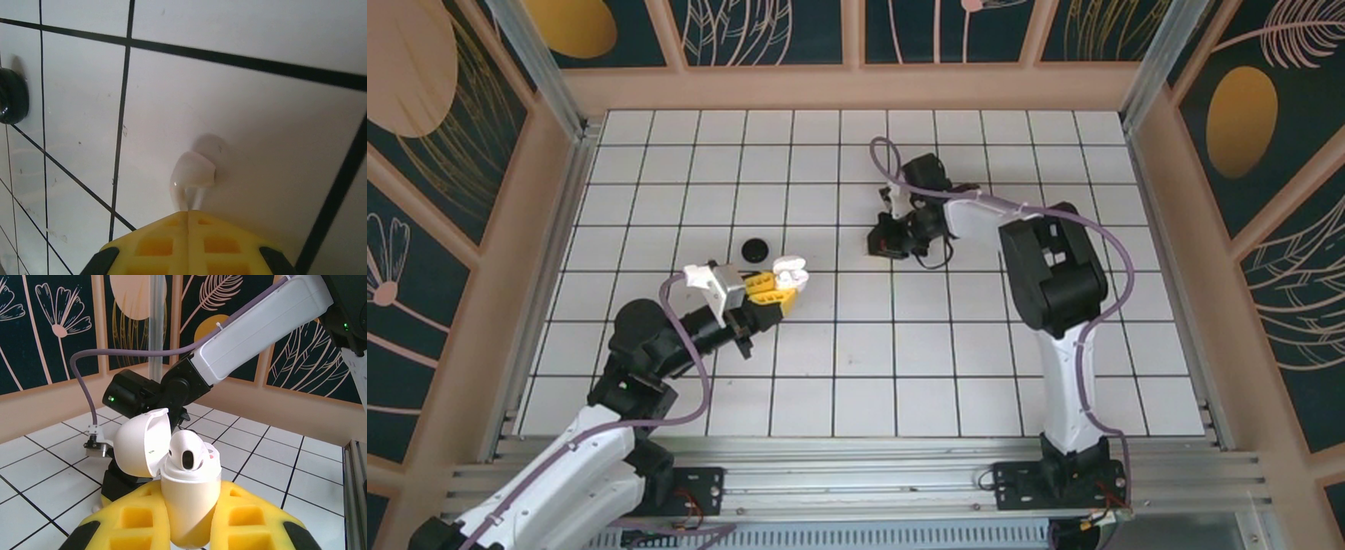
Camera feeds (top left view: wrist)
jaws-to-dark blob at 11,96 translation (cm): 14.5 to the left, 2.1 up, 11.4 forward
